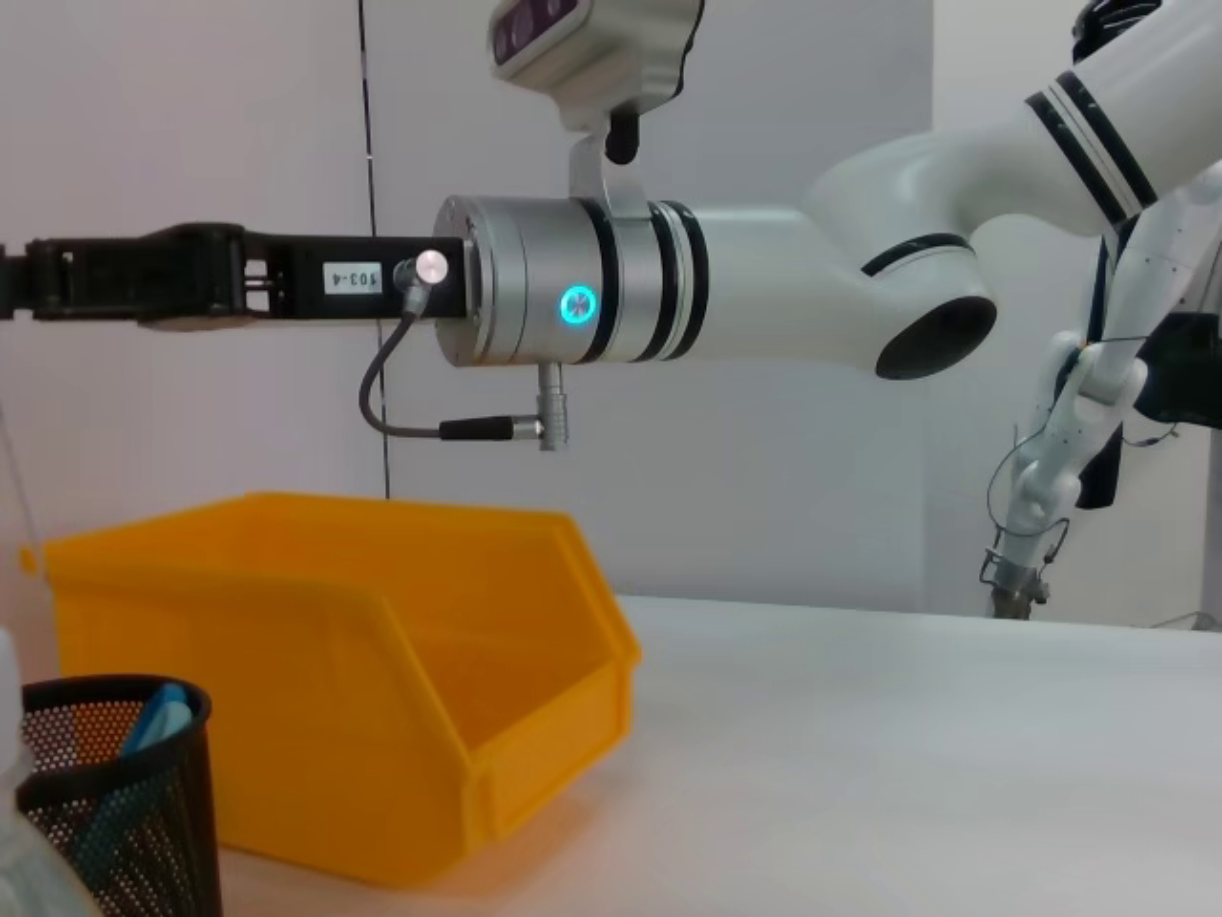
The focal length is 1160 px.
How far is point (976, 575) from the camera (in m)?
2.308
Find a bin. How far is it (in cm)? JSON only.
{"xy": [382, 669], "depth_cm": 41.8}
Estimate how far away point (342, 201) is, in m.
0.832
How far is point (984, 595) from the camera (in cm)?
232.5
